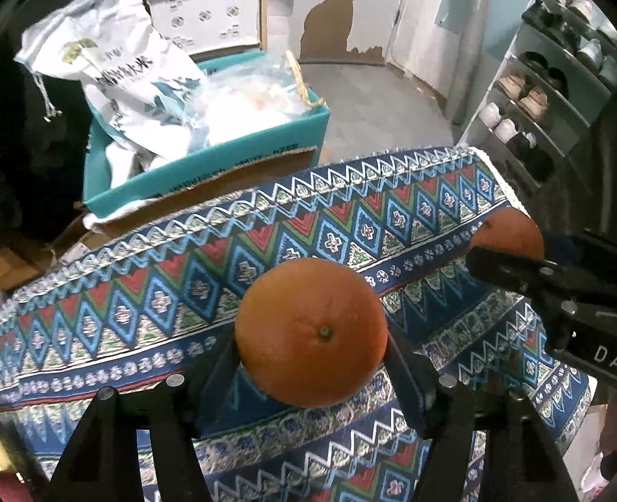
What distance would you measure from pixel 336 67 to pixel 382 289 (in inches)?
58.09

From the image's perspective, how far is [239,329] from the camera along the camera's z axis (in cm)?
9.2

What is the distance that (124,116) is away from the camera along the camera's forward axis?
25.3 cm

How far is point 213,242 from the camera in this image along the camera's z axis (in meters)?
0.184

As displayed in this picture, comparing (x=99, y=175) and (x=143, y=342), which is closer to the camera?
(x=143, y=342)

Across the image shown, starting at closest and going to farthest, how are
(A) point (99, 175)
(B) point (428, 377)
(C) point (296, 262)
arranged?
(B) point (428, 377)
(C) point (296, 262)
(A) point (99, 175)

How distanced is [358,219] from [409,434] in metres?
0.186

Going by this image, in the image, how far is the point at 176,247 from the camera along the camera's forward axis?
17.8 centimetres

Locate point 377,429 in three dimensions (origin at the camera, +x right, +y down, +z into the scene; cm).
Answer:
(5.2, 13.3, 15.3)

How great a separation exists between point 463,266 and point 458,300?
0.116 feet

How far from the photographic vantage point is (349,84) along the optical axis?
1097mm

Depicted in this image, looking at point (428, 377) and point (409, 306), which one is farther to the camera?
point (409, 306)

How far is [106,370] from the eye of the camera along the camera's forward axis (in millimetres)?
137

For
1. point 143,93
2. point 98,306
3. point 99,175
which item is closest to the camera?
point 98,306

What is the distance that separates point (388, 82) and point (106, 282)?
1544 millimetres

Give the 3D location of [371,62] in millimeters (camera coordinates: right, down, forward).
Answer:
(395, -1206, 1284)

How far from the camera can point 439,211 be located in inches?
9.48

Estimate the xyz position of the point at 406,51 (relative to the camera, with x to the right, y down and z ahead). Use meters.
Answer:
(0.589, -1.225, 1.140)

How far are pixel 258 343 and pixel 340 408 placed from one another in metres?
0.117

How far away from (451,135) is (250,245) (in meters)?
1.208

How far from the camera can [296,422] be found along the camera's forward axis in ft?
0.499

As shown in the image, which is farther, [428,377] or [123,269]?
[123,269]

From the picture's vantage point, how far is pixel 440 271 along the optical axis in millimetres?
217
